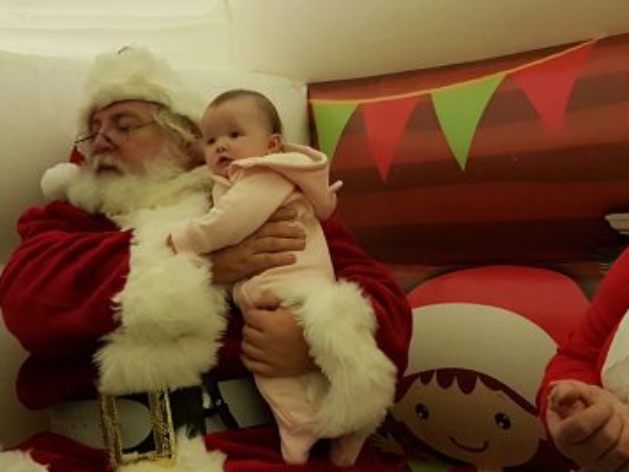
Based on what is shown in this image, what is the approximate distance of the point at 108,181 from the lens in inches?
64.6

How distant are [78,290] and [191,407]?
0.24 m

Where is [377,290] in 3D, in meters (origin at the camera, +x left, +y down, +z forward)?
(-0.09, 0.08, 1.56)

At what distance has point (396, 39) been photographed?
1786 millimetres

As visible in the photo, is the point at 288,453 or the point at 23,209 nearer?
the point at 288,453

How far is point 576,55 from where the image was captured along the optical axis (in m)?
1.56

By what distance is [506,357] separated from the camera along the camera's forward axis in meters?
1.52

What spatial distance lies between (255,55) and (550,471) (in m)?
0.98

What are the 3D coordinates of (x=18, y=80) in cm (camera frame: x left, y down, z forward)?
(51, -27, 173)

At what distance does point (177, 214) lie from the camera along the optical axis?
1.59 meters

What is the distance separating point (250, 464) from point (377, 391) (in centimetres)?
20

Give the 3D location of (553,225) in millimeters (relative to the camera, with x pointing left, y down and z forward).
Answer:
(-361, -17, 1559)

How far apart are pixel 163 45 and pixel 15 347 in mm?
747

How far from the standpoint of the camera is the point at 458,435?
1578 millimetres

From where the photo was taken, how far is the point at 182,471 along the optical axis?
1.40 meters

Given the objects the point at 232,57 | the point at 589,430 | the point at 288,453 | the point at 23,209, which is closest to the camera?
the point at 589,430

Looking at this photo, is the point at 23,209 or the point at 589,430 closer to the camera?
the point at 589,430

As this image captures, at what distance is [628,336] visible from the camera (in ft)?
3.57

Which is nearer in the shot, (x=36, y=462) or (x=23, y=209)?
(x=36, y=462)

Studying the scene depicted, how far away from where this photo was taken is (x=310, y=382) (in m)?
1.48

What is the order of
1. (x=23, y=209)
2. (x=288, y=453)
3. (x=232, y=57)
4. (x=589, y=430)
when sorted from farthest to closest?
(x=232, y=57), (x=23, y=209), (x=288, y=453), (x=589, y=430)

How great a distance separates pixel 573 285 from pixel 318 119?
1.93 ft

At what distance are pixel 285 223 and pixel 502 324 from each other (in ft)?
1.17
